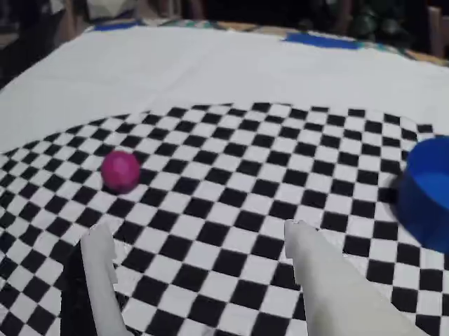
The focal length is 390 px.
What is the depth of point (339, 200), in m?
0.297
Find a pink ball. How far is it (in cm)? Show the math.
Position in the image: (120, 170)
Edges: (120, 150), (120, 194)
Apparent size = 194 - 150 = 44 px
True size: about 3.5 cm
Depth = focal length * true size / apparent size = 390 * 3.5 / 44 = 31.0 cm
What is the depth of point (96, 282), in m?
0.082
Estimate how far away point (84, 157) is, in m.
0.342
